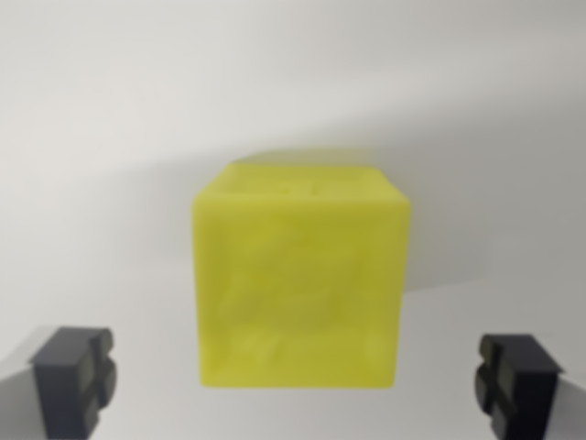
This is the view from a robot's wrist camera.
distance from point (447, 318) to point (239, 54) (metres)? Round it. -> Straight line: 0.12 metres.
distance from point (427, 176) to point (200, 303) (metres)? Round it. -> Straight line: 0.09 metres.
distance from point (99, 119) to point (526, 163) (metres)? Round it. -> Straight line: 0.14 metres.
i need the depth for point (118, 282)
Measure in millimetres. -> 174 millimetres, roughly.
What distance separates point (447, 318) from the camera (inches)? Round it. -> Its depth is about 7 inches.
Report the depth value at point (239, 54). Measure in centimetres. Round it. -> Somewhere near 15 centimetres.
